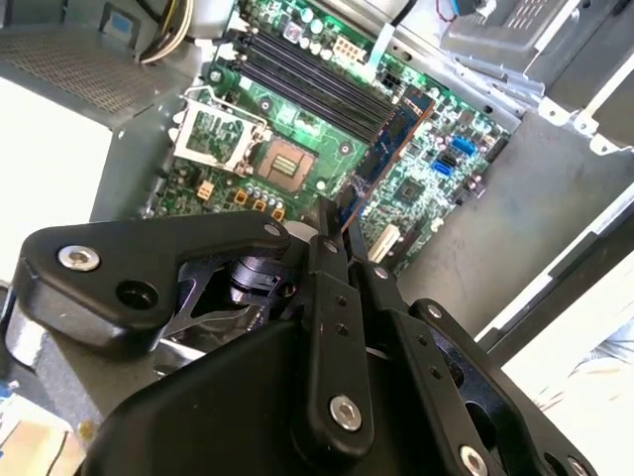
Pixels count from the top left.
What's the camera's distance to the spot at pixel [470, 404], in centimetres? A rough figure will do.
10 cm
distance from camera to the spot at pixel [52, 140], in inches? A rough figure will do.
7 in
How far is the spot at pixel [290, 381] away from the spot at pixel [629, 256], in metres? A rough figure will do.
0.22 m
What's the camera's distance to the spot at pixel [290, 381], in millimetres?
73 mm
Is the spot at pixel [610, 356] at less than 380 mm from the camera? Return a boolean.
False
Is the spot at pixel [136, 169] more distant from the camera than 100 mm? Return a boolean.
True
